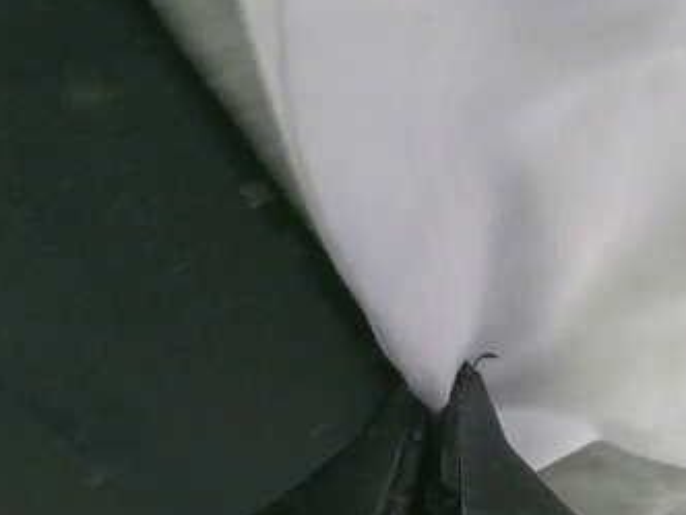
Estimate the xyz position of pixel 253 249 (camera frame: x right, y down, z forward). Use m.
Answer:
(-0.015, -0.001, 0.141)

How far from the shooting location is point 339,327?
0.488ft

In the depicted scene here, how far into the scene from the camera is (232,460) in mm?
166

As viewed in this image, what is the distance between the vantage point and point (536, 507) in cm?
8.2

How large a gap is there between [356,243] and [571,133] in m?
0.039

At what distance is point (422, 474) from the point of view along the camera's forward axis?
9.4cm

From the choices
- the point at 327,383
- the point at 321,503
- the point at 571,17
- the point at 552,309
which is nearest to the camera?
the point at 321,503

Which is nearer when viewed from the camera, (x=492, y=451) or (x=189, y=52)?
(x=492, y=451)

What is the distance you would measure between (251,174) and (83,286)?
3.6cm

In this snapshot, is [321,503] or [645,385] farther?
[645,385]

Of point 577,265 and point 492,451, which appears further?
point 577,265

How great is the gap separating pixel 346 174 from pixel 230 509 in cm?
8.3

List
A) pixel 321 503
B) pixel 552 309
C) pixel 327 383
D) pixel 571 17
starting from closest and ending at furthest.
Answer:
pixel 321 503 → pixel 571 17 → pixel 552 309 → pixel 327 383

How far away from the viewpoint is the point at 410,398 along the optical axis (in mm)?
125

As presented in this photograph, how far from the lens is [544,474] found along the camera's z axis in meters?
0.169

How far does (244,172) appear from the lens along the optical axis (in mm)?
134

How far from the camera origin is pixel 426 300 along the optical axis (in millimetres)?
138

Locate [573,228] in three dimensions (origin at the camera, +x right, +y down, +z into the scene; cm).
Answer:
(3.7, -0.5, 12.8)

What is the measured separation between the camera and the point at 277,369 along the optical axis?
0.154m

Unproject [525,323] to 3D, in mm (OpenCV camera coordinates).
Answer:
(31, 11, 136)

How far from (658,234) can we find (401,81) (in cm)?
4.9

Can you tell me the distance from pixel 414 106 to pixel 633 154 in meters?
0.035
